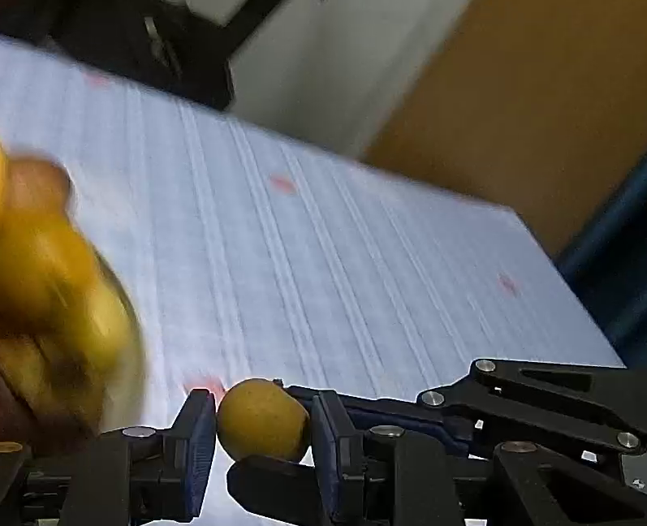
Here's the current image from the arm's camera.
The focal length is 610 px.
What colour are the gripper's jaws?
The gripper's jaws are mostly black.

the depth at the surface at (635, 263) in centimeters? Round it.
79

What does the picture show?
A black gripper holds a small, round, yellowish-brown object over a cloth-covered surface, with a pile of fruit-like items at the left.

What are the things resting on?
A surface covered with pale, striped cloth

